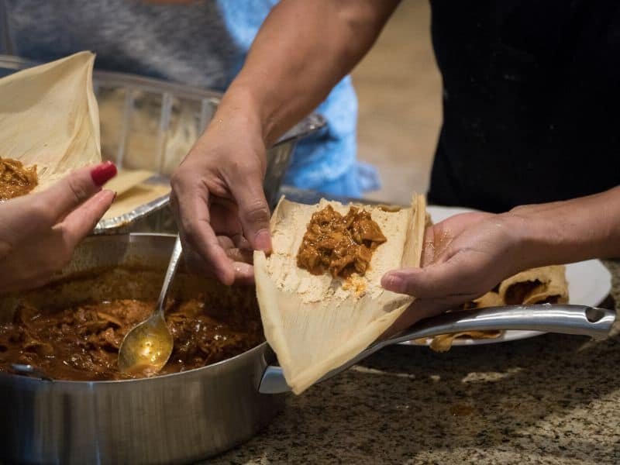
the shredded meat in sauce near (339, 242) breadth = 7.1 centimeters
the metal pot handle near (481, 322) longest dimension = 26.0 centimeters
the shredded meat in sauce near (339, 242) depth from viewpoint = 97.6 centimeters
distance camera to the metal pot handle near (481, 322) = 91.1 centimeters
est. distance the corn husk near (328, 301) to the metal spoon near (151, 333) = 15.4 centimeters
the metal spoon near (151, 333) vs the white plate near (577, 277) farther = The white plate
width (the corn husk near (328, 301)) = 11.4 centimeters
